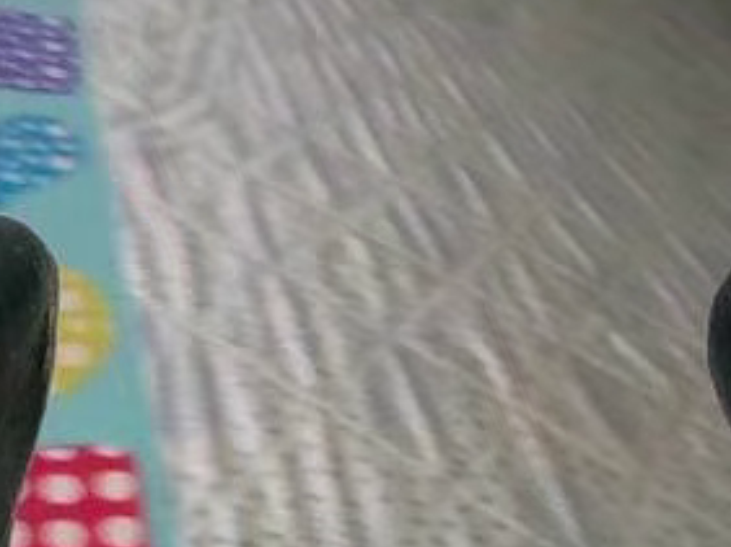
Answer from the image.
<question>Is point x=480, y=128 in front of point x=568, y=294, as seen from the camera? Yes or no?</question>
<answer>no</answer>
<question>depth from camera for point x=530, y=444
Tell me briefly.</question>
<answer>Maybe 0.669 meters.</answer>
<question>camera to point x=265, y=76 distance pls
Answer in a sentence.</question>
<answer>That's 0.956 meters.</answer>
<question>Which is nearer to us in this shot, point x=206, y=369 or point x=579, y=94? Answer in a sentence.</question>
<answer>Point x=206, y=369 is the nearer one.</answer>
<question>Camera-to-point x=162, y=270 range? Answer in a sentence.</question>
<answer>That's 0.691 meters.</answer>
